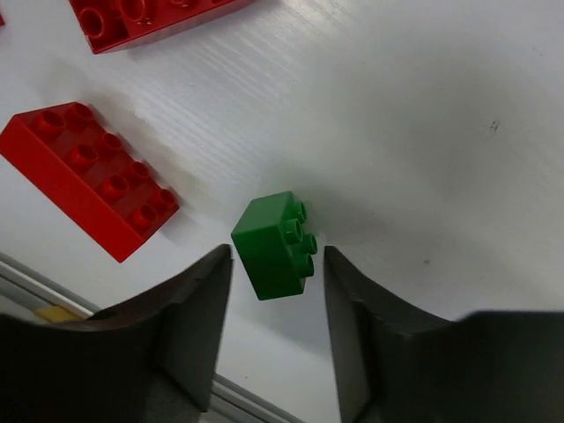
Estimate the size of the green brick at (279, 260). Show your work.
Real span ≈ 4.2 cm
Edge pixels: (260, 198), (291, 295)
Span in pixels = √((291 − 260)² + (295 − 198)²) = 102 px
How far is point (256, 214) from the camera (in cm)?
13.6
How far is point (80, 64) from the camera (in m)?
0.139
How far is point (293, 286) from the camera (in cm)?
13.3
